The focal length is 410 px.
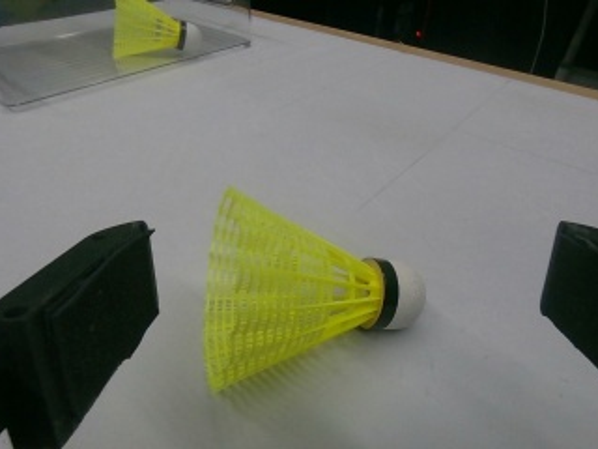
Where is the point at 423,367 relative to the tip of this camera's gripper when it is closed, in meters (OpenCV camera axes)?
(0.032, 0.046, 0.034)

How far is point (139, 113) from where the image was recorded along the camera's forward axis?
30.6 centimetres

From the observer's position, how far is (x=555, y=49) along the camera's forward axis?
1.365 meters

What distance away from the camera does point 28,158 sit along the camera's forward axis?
0.825ft

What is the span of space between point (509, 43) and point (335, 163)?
159.3cm

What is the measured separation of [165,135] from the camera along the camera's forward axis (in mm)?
279

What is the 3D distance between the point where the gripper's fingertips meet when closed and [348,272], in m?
0.028

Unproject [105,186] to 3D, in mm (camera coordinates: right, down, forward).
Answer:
(-108, -21, 231)

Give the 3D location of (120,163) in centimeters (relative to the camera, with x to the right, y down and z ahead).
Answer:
(-10.8, -3.7, 24.9)

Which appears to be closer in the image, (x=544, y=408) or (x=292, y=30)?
(x=544, y=408)

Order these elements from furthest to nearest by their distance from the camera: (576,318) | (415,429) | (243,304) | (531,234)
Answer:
(531,234) > (415,429) > (243,304) > (576,318)

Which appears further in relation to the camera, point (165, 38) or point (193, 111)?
point (165, 38)

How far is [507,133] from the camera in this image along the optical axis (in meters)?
0.298

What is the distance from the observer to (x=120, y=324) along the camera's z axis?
75 millimetres

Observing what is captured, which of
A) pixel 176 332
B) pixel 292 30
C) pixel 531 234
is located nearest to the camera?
pixel 176 332

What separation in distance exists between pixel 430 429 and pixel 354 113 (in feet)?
0.797

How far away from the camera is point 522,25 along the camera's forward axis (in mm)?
1436

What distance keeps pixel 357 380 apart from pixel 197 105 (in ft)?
0.824

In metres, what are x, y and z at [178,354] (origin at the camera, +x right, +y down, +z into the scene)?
(-0.044, 0.047, 0.149)

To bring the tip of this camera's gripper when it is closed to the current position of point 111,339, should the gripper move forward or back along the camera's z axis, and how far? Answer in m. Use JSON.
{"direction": "back", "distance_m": 0.040}

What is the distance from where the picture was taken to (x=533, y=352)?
0.498ft

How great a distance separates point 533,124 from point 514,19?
1456 millimetres

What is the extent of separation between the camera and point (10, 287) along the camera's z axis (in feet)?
0.565

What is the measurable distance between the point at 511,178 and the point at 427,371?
160 millimetres

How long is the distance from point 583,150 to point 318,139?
0.192 m

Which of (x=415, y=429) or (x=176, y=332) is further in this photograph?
(x=176, y=332)

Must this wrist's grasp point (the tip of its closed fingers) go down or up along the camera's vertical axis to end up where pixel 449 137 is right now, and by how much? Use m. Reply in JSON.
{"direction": "up", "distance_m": 0.070}
